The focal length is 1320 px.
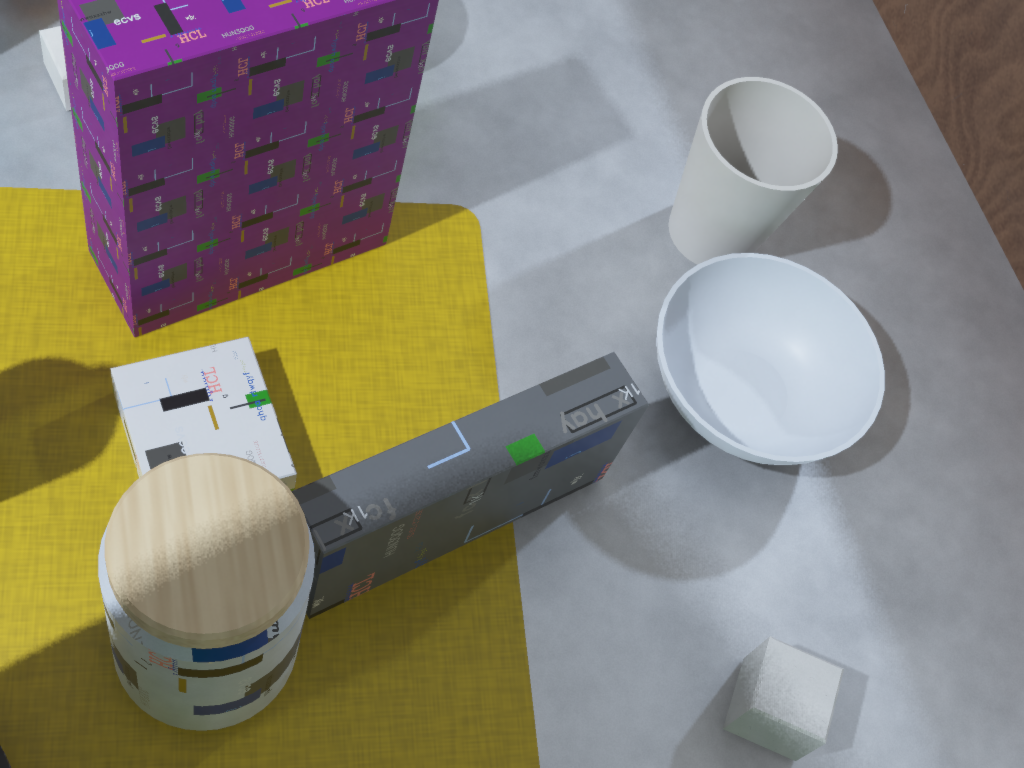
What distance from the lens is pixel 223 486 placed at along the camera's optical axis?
0.55 meters

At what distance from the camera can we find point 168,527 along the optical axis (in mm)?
535

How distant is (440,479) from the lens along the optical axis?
61.9 centimetres

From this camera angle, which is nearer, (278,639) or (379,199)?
(278,639)

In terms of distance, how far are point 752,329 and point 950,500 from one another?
15.4 centimetres

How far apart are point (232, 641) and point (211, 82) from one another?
24.0 cm

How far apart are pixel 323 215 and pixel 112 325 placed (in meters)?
0.13

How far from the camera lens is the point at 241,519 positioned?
54.3cm

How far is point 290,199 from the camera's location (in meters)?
0.69

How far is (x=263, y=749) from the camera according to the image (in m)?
0.63

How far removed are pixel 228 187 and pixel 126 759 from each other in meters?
0.28

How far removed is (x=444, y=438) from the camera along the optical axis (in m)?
0.63

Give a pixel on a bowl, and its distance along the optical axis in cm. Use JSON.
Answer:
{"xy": [769, 359], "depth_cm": 80.0}

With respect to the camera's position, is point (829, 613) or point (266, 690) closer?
point (266, 690)

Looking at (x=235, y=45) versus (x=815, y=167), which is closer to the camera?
(x=235, y=45)

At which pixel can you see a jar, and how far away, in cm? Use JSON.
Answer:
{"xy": [205, 589], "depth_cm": 52.6}

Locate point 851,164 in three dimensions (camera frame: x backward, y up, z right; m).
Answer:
(-0.897, 0.149, 0.230)

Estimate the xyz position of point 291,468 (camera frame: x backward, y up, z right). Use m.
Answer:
(-0.677, -0.043, -0.113)

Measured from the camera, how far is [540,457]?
0.64 meters
